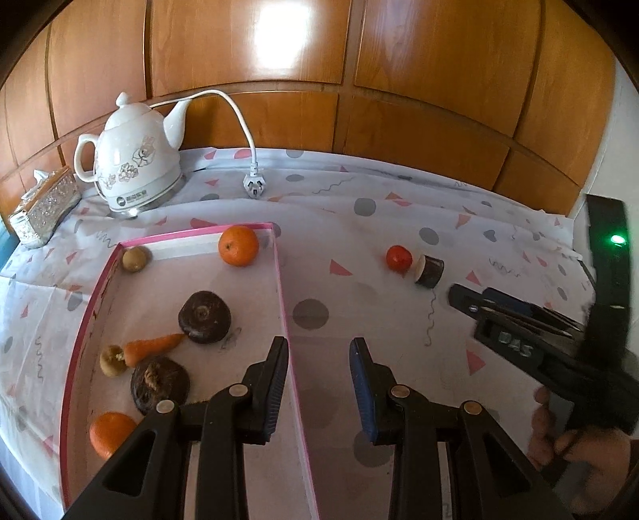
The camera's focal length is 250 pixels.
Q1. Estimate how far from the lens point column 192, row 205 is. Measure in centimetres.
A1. The depth is 28.5 cm.

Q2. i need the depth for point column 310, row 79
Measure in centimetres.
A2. 31.5 cm, roughly.

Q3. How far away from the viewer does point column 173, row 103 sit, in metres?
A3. The camera is 0.319 m from point column 173, row 103.

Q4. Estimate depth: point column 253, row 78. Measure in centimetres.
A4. The depth is 30.7 cm.

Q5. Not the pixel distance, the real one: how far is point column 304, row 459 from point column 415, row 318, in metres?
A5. roughly 0.163 m

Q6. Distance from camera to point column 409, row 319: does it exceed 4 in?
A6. yes

